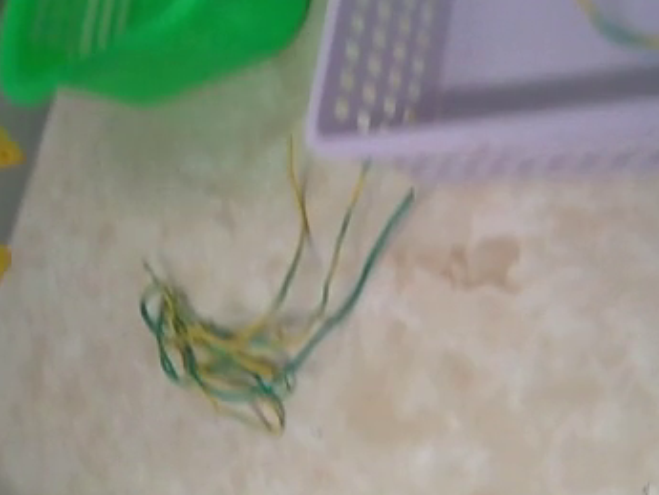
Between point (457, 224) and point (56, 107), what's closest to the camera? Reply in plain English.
Should be point (457, 224).

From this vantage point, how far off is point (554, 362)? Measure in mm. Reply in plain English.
Maybe 318 mm.

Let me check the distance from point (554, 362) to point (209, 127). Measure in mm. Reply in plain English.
~321 mm

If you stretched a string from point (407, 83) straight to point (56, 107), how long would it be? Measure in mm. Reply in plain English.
That's roughly 452 mm.

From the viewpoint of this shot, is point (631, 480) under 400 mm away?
Yes.

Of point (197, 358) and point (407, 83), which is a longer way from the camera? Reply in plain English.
It's point (197, 358).

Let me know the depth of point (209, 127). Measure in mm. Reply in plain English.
About 545 mm from the camera.

